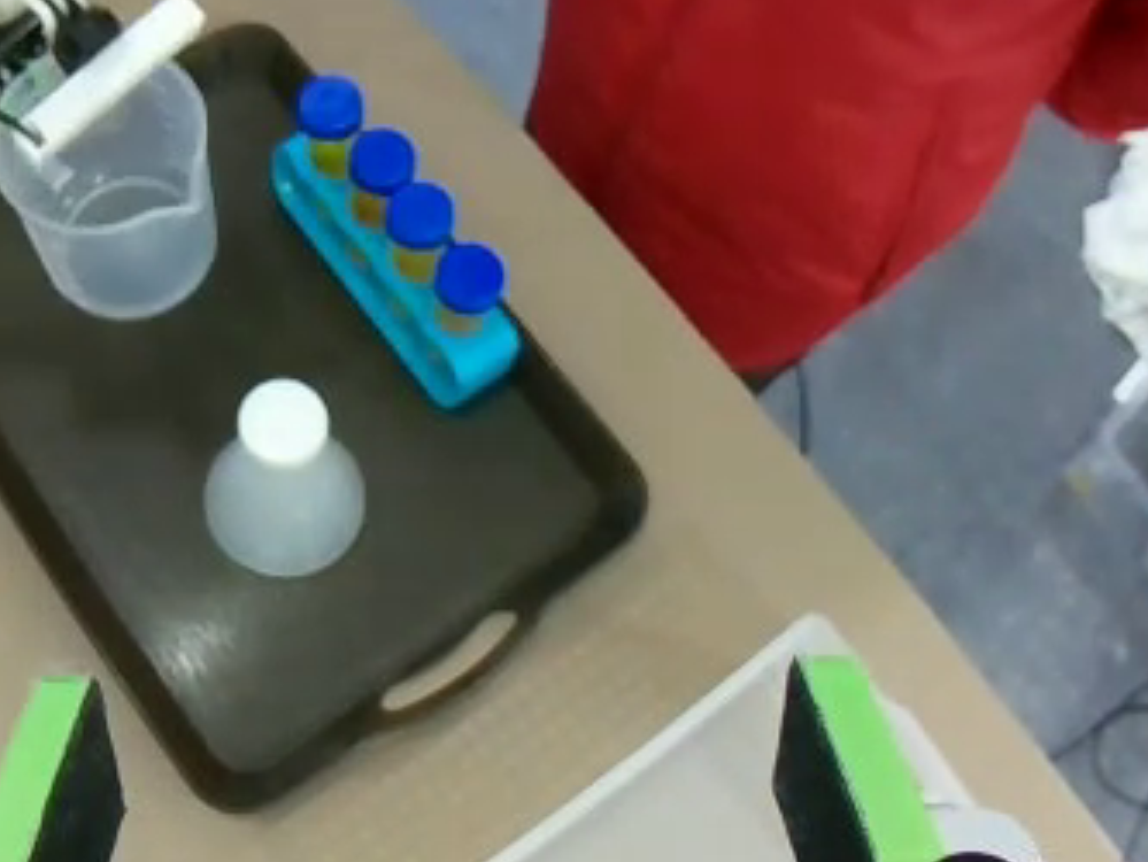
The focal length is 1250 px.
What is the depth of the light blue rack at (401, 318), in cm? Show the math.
Physical span ~ 17.6 cm
Edges: (287, 138), (492, 384)
Apparent span = sqrt((492 - 287)**2 + (384 - 138)**2) = 320 px
Distance from the camera = focal length * physical span / apparent span = 1250 * 17.6 / 320 = 68.8 cm
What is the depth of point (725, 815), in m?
0.619
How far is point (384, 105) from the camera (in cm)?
76.6
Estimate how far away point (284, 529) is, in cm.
59.2
